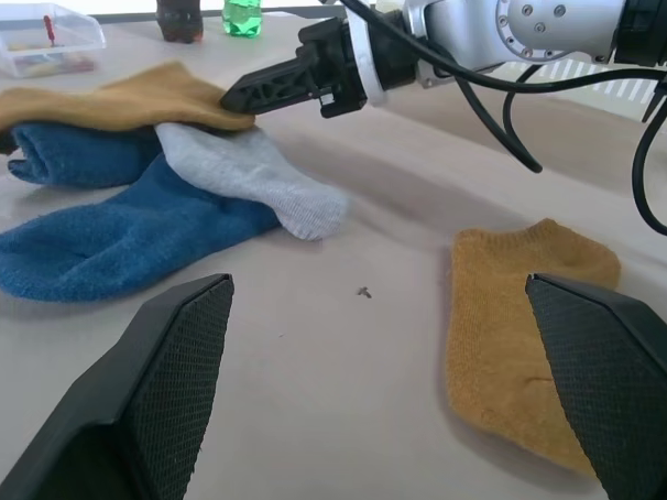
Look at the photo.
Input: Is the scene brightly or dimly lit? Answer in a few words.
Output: Brightly lit.
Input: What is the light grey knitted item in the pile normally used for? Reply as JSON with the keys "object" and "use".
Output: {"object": "sock", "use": "worn on the foot to keep it warm and comfortable"}
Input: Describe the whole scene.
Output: Mustard, blue and light grey socks lie on a pale table, with a pile on the left and a single mustard one on the right. A robot arm with a black gripper reaches in from the upper right toward the pile, and the dark fingers of another gripper show at the lower corners. A clear plastic container, a dark bottle and a green bottle stand at the back.
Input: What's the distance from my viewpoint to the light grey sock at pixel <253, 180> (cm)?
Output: The light grey sock at pixel <253, 180> appears at a camera distance of 25.4 cm.
